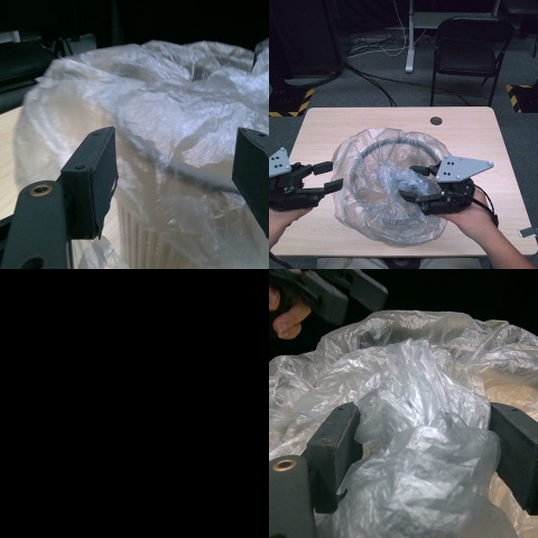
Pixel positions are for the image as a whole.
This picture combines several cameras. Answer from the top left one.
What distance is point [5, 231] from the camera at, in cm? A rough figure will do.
7cm.
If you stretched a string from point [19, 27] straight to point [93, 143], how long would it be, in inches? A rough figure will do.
52in.
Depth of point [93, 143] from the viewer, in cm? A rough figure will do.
9cm.
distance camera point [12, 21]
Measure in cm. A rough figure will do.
116cm.
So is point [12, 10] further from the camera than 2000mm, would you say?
No.
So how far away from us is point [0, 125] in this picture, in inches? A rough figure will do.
23in.
